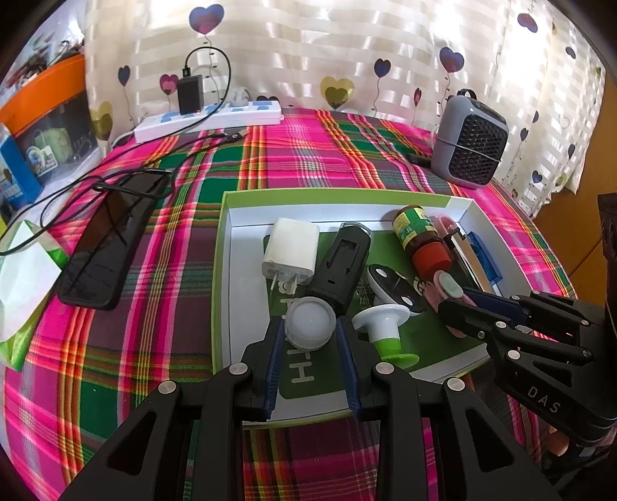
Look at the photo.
the white plug end-to-end length ... 4.9 cm
grip width for the white plug ... 3.1 cm
point-to-point distance the black phone @ (108,239)–the white plug @ (290,258) ... 16.2 cm
the white plug distance to camera ... 14.3 cm
